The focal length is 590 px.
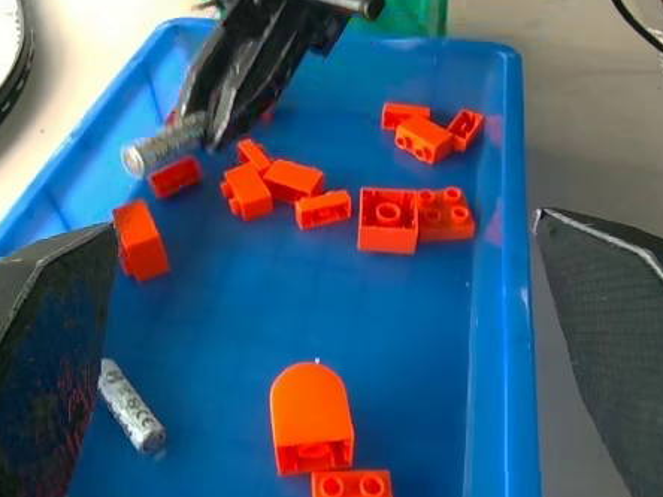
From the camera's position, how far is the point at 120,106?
1.049 ft

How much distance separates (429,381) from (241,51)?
0.180m

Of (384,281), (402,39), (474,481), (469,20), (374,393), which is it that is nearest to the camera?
(474,481)

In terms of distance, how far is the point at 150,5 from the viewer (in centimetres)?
50.7

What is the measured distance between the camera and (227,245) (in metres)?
0.313

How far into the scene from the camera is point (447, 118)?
37.0 cm

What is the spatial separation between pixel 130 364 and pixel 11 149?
206mm

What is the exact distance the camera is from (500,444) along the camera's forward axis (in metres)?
0.199

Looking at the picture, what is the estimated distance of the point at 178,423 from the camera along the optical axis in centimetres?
25.0

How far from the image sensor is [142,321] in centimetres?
28.3

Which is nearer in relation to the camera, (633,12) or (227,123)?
(227,123)

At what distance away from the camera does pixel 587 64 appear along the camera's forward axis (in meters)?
0.431

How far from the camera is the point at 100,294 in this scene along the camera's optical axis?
0.089 meters

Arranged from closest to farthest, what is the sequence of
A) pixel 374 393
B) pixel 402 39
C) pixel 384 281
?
pixel 374 393 → pixel 384 281 → pixel 402 39

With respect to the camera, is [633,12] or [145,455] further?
[633,12]

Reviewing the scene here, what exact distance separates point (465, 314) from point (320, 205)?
0.299 feet

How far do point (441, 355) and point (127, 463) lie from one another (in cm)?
14.1

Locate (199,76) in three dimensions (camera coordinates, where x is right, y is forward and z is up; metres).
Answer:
(-0.067, 0.293, 0.088)

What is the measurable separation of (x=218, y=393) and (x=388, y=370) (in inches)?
2.97

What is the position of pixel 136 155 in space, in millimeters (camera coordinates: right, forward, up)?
(-96, 281, 45)

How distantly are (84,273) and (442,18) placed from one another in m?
0.389

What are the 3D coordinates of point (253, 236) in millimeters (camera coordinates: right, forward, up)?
(-42, 317, 6)

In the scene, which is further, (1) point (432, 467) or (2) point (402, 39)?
(2) point (402, 39)
